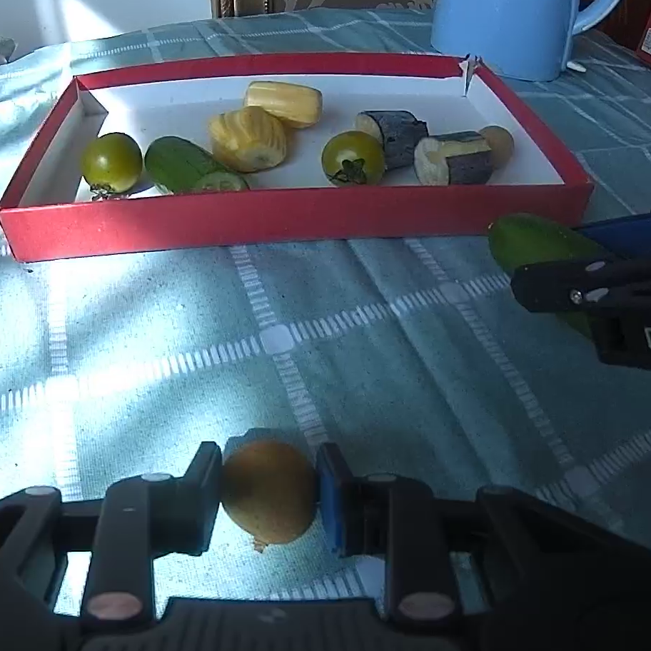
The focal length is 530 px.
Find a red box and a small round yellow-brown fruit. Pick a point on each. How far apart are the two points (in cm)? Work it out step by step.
Red box: at (147, 101), depth ≈ 37.4 cm
Small round yellow-brown fruit: at (266, 478), depth ≈ 13.7 cm
Gap across the image ≈ 23.0 cm
Depth gap = 37.4 - 13.7 = 23.7 cm
Straight-line distance = √(gap across the image² + depth gap²) = √(23.0² + 23.7²) = 33.0 cm
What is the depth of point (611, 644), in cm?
4.5
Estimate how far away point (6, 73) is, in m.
0.463
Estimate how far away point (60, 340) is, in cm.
22.2
